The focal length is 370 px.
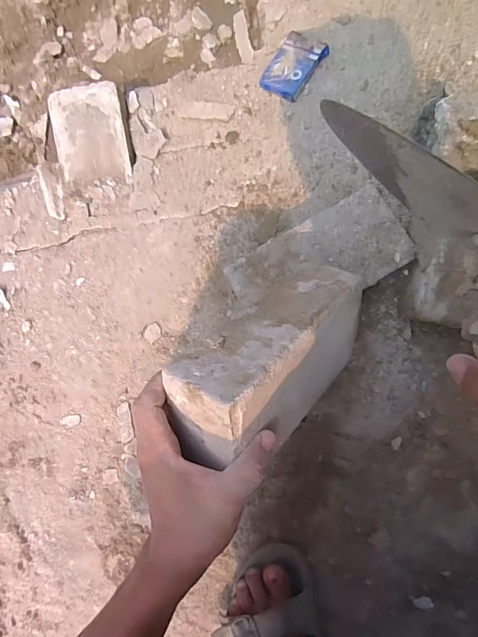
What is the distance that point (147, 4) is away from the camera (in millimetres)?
647

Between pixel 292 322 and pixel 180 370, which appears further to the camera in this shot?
pixel 292 322

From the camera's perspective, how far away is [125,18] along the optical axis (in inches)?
25.51

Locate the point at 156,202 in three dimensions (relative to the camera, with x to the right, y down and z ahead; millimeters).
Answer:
(-121, -170, 534)

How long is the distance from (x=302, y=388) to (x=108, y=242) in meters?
0.376

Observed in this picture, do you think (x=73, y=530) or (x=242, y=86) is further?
(x=242, y=86)

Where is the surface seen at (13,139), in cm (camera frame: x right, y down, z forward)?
(-38.9, -30.9, 63.1)

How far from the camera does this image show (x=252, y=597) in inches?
16.96

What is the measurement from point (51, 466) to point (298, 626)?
364 millimetres

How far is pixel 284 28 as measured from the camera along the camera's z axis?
54.0 cm

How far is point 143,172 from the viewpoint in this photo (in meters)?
0.538

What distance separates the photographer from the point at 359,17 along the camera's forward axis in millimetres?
528

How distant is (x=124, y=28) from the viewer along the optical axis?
2.117 ft

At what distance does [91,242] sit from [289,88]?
1.177ft

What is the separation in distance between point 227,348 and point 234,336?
16mm

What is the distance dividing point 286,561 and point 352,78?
2.134 feet

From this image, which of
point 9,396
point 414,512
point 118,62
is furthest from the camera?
point 118,62

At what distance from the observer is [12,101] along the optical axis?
638 millimetres

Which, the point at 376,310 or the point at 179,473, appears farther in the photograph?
the point at 376,310

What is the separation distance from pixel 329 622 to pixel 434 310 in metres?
0.390

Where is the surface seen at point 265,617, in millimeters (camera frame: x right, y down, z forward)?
(31, 342, 417)

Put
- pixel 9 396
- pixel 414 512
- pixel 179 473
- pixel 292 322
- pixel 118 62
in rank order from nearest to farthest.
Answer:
pixel 179 473, pixel 292 322, pixel 414 512, pixel 9 396, pixel 118 62

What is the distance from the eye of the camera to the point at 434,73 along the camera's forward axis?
0.503 metres
